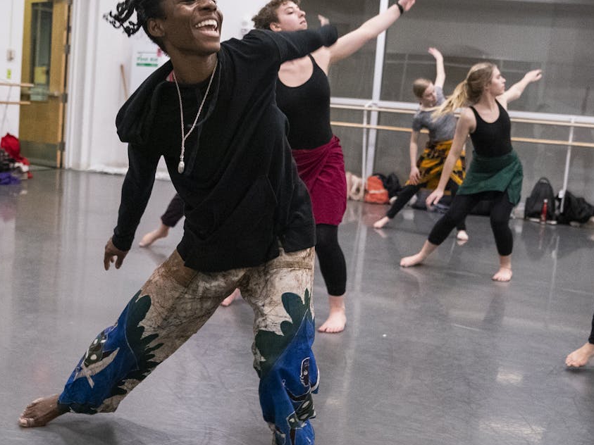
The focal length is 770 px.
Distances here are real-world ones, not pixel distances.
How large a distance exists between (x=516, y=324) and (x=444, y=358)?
2.57 feet

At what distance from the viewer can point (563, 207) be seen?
26.3ft

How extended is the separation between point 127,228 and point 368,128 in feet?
23.9

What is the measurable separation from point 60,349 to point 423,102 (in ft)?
15.0

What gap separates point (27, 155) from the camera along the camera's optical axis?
34.7 feet

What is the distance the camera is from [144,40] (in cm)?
1015

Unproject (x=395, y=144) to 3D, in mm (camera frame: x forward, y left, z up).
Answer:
(9237, -1185, 936)

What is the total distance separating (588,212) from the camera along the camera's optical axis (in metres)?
7.91

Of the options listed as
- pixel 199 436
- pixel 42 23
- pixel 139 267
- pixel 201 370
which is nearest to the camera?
pixel 199 436

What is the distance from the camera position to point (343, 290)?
3.52 metres

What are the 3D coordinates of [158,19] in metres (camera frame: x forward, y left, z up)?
(1.75, 0.31, 0.46)

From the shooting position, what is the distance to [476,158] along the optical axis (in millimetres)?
4737

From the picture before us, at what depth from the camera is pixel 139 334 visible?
1987 millimetres

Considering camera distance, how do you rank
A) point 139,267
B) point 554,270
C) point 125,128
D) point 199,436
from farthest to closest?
1. point 554,270
2. point 139,267
3. point 199,436
4. point 125,128

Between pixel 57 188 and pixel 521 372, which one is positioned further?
pixel 57 188

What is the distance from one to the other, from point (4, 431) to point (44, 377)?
1.47ft

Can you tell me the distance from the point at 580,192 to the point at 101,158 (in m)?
6.05

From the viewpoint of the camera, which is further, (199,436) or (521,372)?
(521,372)

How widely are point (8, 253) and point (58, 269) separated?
0.49m

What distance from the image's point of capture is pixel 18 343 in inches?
118

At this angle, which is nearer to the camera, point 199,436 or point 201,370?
point 199,436

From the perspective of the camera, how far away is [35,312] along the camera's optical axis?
3.42 metres

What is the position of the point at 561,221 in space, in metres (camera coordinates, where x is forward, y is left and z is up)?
(7.99, -2.75, 0.01)
